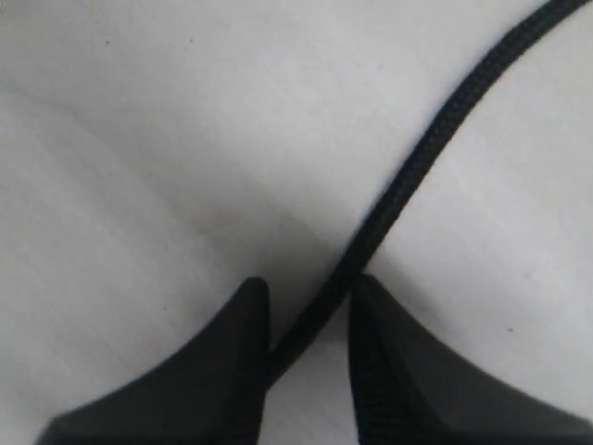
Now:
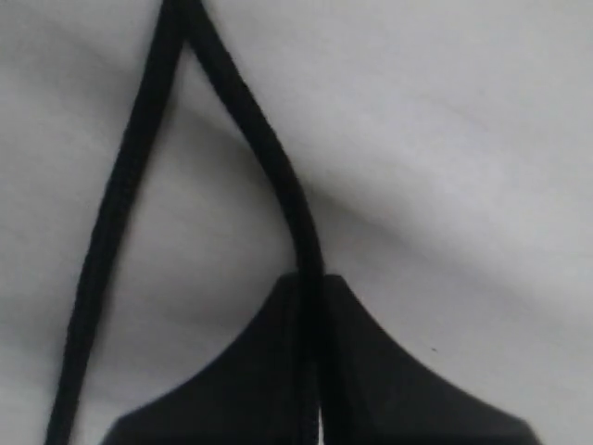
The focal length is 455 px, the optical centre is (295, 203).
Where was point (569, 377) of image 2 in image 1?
out of view
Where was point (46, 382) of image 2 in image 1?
out of view
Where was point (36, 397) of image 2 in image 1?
out of view
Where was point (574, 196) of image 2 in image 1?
out of view
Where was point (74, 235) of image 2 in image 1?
out of view
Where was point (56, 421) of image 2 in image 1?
out of view
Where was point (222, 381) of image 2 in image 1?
on the gripper
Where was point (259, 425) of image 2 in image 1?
on the gripper
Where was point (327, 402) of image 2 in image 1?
on the gripper
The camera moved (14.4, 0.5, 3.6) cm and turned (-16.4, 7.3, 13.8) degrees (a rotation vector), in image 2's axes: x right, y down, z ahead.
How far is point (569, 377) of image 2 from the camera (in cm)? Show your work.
Match in image 1: out of view, so can't triangulate
Estimated depth ≈ 15.8 cm
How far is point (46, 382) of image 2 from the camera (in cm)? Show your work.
Match in image 1: out of view, so can't triangulate
Estimated depth ≈ 12.8 cm
